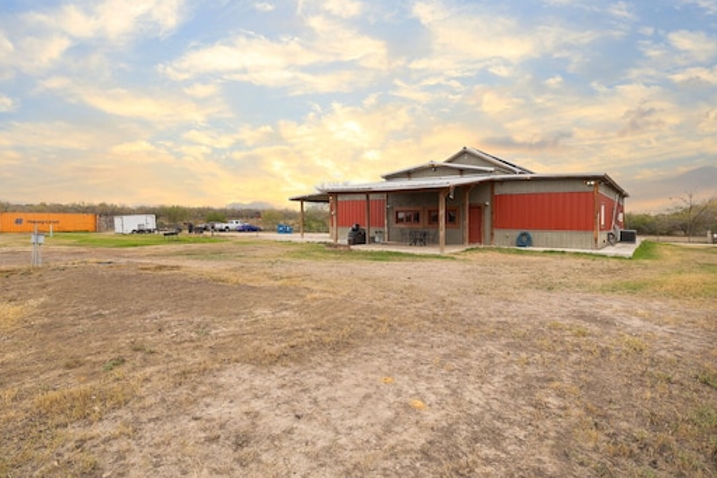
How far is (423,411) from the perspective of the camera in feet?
12.5

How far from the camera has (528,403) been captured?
13.2 feet

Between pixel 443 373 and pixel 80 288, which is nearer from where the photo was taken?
pixel 443 373

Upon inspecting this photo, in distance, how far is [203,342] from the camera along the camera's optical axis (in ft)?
19.1

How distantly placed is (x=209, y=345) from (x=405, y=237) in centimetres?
1988

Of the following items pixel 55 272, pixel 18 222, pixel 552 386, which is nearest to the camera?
pixel 552 386

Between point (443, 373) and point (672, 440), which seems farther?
point (443, 373)

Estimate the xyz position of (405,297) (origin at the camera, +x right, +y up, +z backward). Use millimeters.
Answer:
(1045, -1316, -9054)

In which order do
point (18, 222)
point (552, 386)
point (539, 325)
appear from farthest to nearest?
point (18, 222) → point (539, 325) → point (552, 386)

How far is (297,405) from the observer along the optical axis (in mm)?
3894

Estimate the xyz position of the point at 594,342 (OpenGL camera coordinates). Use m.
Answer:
(3.42, -1.50, -5.96)

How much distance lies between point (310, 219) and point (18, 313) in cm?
4410

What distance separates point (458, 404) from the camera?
13.1 feet

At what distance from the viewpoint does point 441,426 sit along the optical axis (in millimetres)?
3548

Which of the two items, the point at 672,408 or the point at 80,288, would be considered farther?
the point at 80,288

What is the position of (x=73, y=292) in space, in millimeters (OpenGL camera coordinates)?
(-6887, -1280, -9415)

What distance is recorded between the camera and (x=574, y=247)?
20969 mm

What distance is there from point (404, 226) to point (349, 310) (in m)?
17.6

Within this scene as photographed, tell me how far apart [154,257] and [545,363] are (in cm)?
1785

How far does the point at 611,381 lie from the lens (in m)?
4.58

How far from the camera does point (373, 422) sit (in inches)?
141

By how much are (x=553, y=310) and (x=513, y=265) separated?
750 centimetres

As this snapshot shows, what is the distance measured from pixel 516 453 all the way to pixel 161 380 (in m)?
3.65
